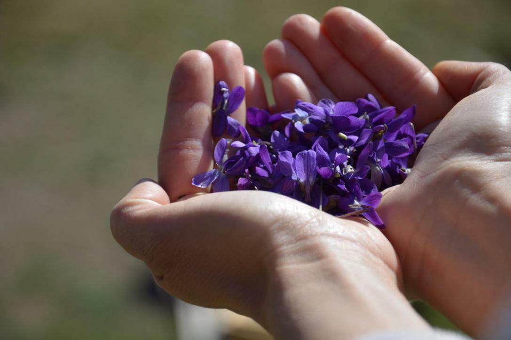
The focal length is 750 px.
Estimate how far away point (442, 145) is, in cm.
27.4
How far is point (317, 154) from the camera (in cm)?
28.0
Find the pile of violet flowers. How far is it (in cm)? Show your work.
Location: (312, 151)
Edge pixels: (216, 146), (412, 154)
Apparent span = sqrt((412 - 216)**2 + (154 - 146)**2) = 196 px
Real span ~ 7.5 cm
Distance = focal length * real span / apparent span = 750 * 7.5 / 196 = 28.7 cm
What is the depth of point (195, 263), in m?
0.250
